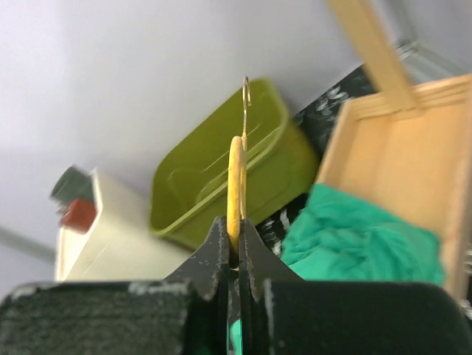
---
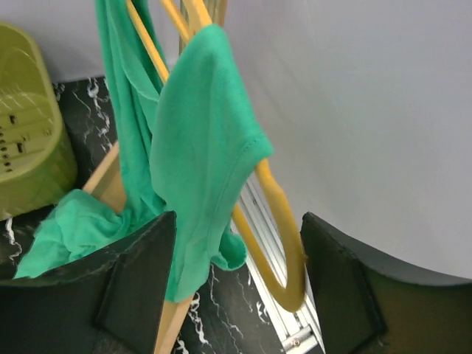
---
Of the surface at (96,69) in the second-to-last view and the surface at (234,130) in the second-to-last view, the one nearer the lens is the surface at (96,69) in the second-to-last view.
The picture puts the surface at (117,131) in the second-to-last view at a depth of 80.7 centimetres.
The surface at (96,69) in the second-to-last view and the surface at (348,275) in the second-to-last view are 65.5 centimetres apart.
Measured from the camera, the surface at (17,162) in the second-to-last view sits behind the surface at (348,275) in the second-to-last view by 39.5 centimetres.
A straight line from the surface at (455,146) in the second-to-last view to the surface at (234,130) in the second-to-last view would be 48.0 centimetres long.
